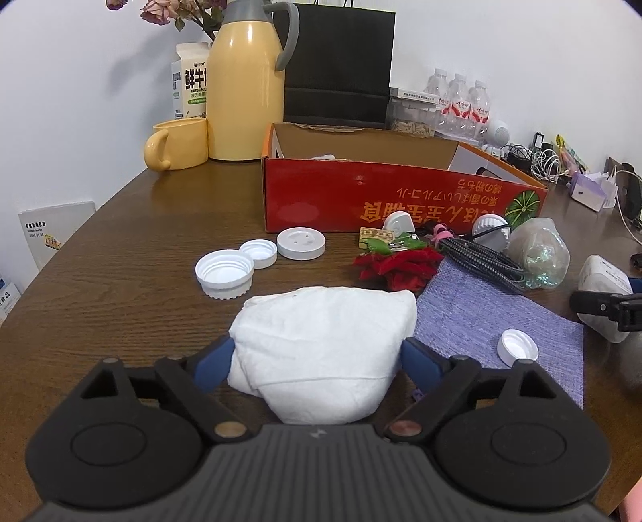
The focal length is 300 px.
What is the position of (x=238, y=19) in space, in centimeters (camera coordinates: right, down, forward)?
(-13.3, -40.7, 35.1)

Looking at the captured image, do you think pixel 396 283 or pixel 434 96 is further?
pixel 434 96

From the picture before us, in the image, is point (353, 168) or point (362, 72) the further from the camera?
point (362, 72)

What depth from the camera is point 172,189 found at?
1.200 ft

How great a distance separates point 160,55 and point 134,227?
1.915ft

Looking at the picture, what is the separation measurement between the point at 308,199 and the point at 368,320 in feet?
0.47

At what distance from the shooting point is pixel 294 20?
34.9 centimetres

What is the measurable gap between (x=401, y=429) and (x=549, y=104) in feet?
3.62

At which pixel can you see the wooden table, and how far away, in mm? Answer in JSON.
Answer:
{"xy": [120, 256], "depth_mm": 232}

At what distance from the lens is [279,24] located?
46.0 cm

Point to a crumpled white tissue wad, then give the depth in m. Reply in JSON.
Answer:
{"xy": [325, 345], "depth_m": 0.137}

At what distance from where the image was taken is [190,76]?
0.44 meters

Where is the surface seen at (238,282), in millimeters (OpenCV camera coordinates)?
(-53, 9, 193)

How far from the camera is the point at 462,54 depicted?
58.5 centimetres

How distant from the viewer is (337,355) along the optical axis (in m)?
0.13

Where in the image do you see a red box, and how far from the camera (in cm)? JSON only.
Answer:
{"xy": [361, 196], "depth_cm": 26.0}

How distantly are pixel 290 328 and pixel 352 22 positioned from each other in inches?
24.83

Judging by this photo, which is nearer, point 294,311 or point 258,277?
point 294,311

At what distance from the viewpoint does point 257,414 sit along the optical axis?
12.9 cm

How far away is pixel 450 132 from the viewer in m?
0.66
